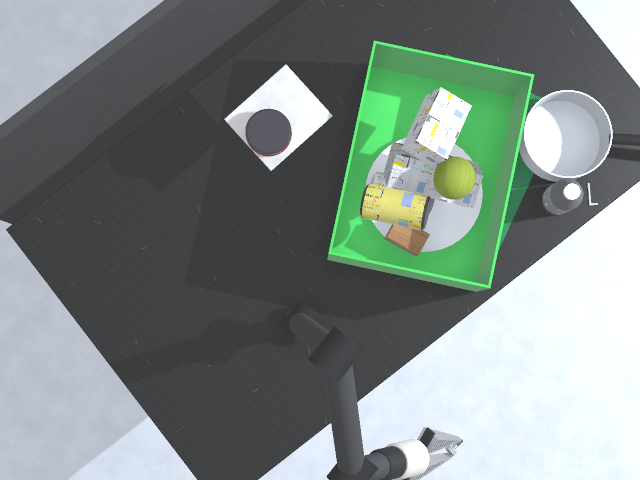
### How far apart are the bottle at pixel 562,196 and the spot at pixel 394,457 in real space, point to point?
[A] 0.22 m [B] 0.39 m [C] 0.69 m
[C]

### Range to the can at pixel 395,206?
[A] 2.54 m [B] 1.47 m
[A]

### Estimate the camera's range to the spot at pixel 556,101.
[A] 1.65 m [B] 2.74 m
[B]

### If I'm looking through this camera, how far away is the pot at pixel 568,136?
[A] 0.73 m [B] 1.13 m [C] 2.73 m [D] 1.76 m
[C]

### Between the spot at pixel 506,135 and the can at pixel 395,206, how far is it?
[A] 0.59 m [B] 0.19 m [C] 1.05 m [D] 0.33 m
[D]

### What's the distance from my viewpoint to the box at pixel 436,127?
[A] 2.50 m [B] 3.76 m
[A]

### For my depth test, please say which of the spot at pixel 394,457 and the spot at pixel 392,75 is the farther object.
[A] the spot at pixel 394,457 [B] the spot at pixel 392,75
[B]

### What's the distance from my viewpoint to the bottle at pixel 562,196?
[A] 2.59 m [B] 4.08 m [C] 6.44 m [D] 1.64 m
[A]

